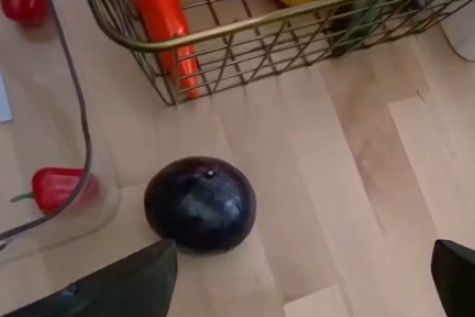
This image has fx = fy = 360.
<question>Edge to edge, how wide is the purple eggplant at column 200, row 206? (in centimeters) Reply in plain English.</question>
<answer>The estimated width of the purple eggplant at column 200, row 206 is 6.7 centimetres.</answer>
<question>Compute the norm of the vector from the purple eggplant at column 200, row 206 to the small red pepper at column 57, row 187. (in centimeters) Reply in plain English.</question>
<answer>The vector from the purple eggplant at column 200, row 206 to the small red pepper at column 57, row 187 has a length of 9.1 centimetres.</answer>
